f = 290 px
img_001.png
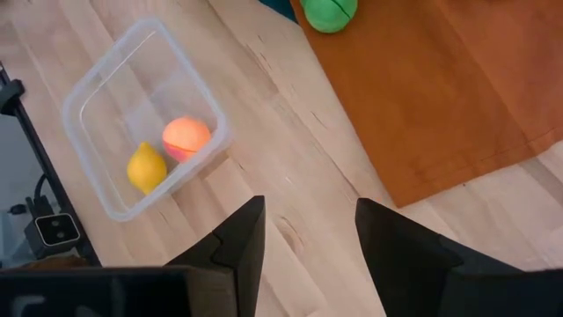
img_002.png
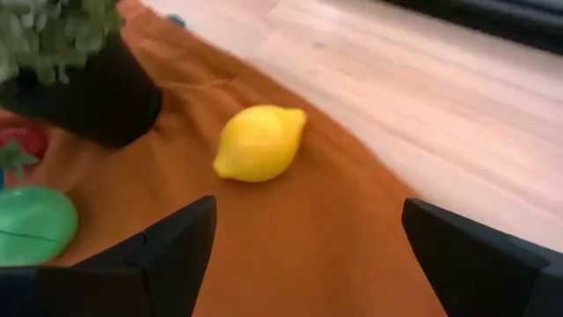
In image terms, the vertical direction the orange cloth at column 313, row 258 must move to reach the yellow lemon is up.
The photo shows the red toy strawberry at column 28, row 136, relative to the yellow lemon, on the left.
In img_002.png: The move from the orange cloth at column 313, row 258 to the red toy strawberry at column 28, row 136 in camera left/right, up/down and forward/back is 8.5 in left, 2.8 in up and 2.8 in forward.
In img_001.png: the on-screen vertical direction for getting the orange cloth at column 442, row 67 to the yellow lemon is down
